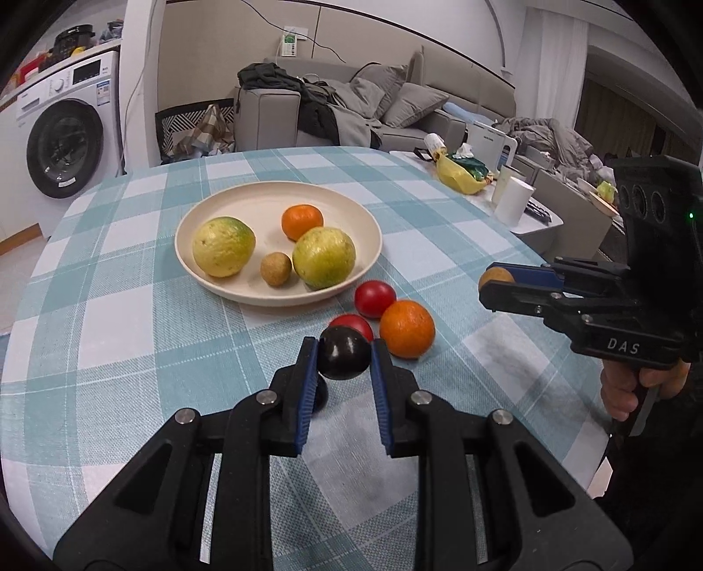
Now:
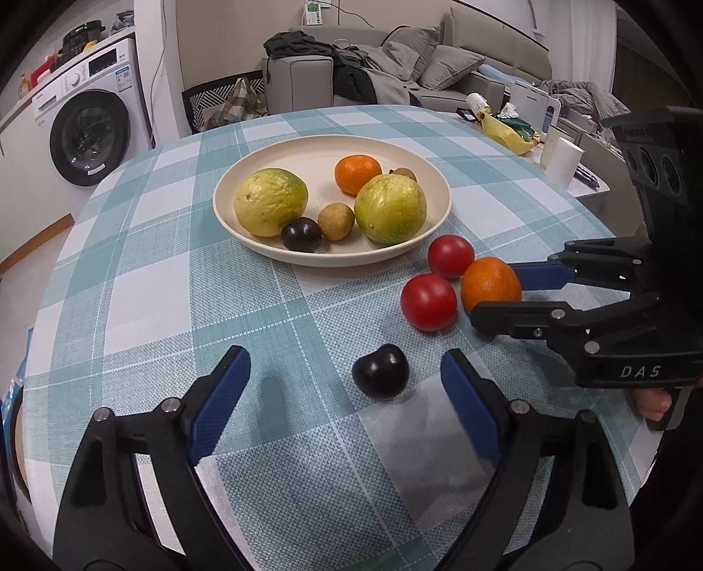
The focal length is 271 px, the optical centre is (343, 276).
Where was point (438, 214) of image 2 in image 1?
[368, 260]
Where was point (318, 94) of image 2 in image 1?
[282, 127]
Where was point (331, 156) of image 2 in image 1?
[282, 201]
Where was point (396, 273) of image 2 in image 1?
[326, 312]
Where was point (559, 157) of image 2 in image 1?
[509, 195]
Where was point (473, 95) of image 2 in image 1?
[431, 135]
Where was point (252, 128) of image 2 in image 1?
[215, 165]
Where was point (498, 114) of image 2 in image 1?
[453, 155]
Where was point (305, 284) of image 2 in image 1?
[249, 319]
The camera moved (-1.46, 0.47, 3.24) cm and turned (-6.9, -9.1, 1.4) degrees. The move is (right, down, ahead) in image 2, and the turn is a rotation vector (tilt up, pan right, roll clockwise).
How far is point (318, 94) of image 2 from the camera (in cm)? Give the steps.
In image 1: (282, 127)
Lens distortion: too large to triangulate
Depth ≈ 94.1 cm
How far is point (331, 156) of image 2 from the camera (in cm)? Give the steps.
In image 1: (282, 201)
Lens distortion: too large to triangulate
Depth ≈ 27.7 cm
